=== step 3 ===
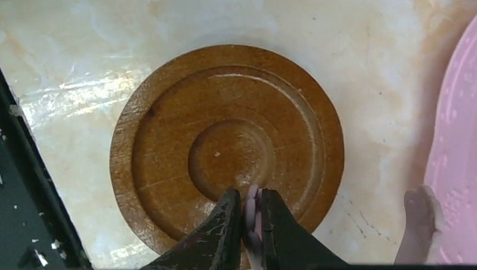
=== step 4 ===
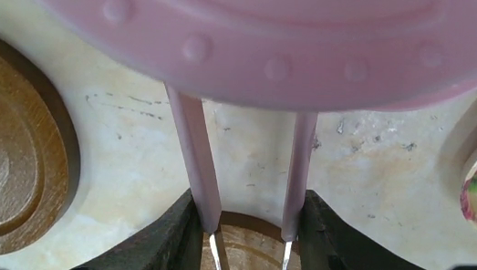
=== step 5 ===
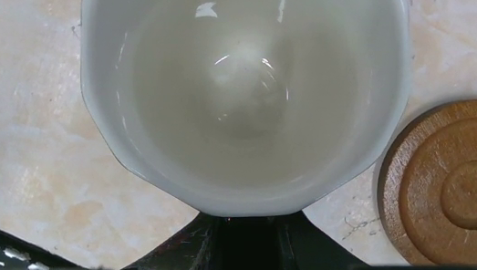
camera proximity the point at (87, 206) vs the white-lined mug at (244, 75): the white-lined mug at (244, 75)
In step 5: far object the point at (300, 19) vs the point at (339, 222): the point at (339, 222)
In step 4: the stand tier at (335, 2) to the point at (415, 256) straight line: 0.172 meters
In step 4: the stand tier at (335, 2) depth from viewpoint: 0.049 meters
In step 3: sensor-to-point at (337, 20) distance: 0.189 meters
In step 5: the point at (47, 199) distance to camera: 0.239 meters
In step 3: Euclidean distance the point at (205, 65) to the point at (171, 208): 0.067 meters
